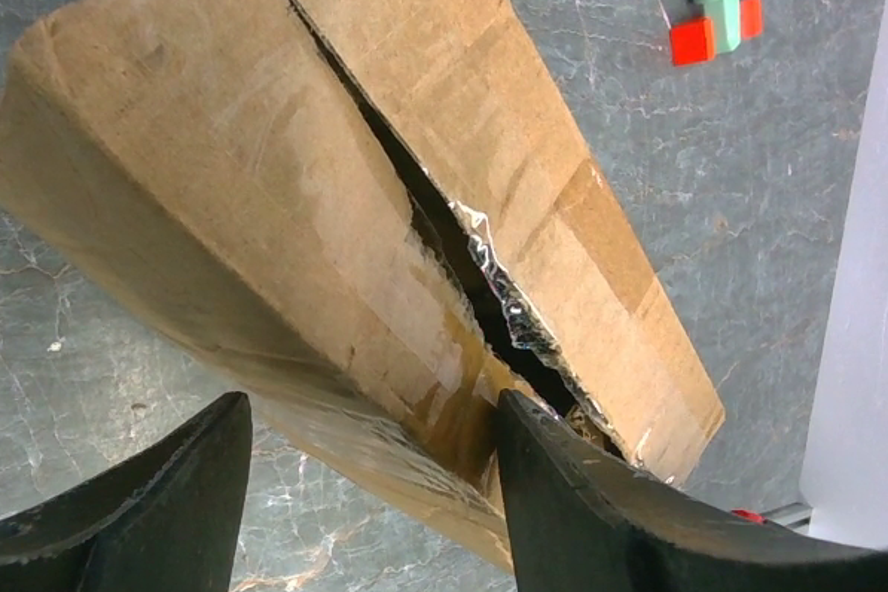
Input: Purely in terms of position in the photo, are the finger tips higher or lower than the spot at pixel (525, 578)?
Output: In the photo, the finger tips appear higher than the spot at pixel (525, 578).
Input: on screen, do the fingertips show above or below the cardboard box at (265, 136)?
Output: In the picture, the fingertips are below the cardboard box at (265, 136).
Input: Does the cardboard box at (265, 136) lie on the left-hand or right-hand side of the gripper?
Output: Relative to the gripper, the cardboard box at (265, 136) is on the left.
